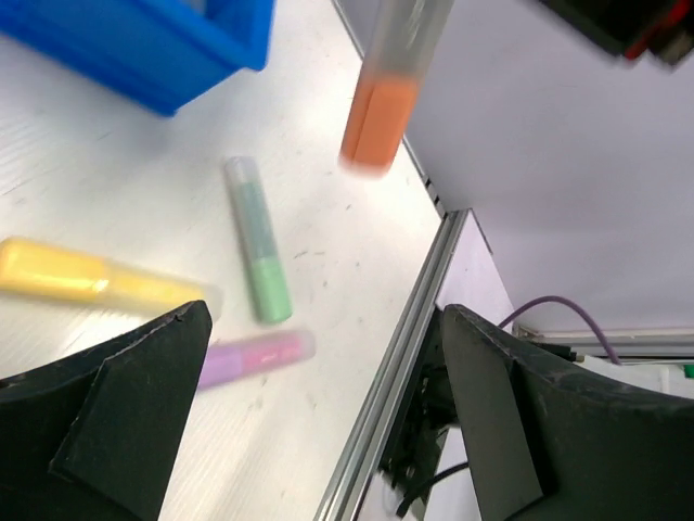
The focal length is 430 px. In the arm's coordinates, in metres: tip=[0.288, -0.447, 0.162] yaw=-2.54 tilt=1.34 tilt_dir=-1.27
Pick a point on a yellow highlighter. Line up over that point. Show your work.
Yellow highlighter: at (35, 268)
Where the gripper would land: (134, 342)
Offset right in the picture ≈ -0.058 m
Offset up in the picture ≈ 0.025 m
Picture right, in the arm's axes = (cos(yaw), sin(yaw)) = (cos(-2.54), sin(-2.54)) = (-0.824, -0.566)
Picture up, in the arm's axes = (-sin(yaw), cos(yaw)) = (0.566, -0.824)
Move = offset right · picture right + offset up · picture up = -0.058 · (-0.824, -0.566) + 0.025 · (0.566, -0.824) = (0.062, 0.012) m
New position = tip + move = (0.288, -0.447) + (0.062, 0.012) = (0.350, -0.435) m
Distance to move = √(0.062² + 0.012²) = 0.063 m
Lined up to begin with (within 0.02 m)? 0.063 ≥ 0.02, so no
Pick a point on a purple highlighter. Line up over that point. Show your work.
Purple highlighter: at (230, 360)
Where the gripper would land: (134, 342)
Offset right in the picture ≈ 0.054 m
Offset up in the picture ≈ -0.007 m
Picture right, in the arm's axes = (cos(yaw), sin(yaw)) = (cos(-2.54), sin(-2.54)) = (-0.824, -0.566)
Picture up, in the arm's axes = (-sin(yaw), cos(yaw)) = (0.566, -0.824)
Move = offset right · picture right + offset up · picture up = 0.054 · (-0.824, -0.566) + (-0.007) · (0.566, -0.824) = (-0.048, -0.025) m
New position = tip + move = (0.288, -0.447) + (-0.048, -0.025) = (0.240, -0.472) m
Distance to move = √((-0.048)² + (-0.025)²) = 0.054 m
Lined up to begin with (within 0.02 m)? 0.054 ≥ 0.02, so no
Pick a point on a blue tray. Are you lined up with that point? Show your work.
Blue tray: at (159, 53)
Where the gripper would land: (134, 342)
Offset right in the picture ≈ -0.037 m, after correcting for the viewing angle (in raw pixels, the point is right of the landing spot)
Offset up in the picture ≈ 0.133 m
Picture right, in the arm's axes = (cos(yaw), sin(yaw)) = (cos(-2.54), sin(-2.54)) = (-0.824, -0.566)
Picture up, in the arm's axes = (-sin(yaw), cos(yaw)) = (0.566, -0.824)
Move = offset right · picture right + offset up · picture up = -0.037 · (-0.824, -0.566) + 0.133 · (0.566, -0.824) = (0.106, -0.089) m
New position = tip + move = (0.288, -0.447) + (0.106, -0.089) = (0.394, -0.536) m
Distance to move = √(0.106² + (-0.089)²) = 0.138 m
Lined up (within 0.02 m)? 0.138 ≥ 0.02, so no
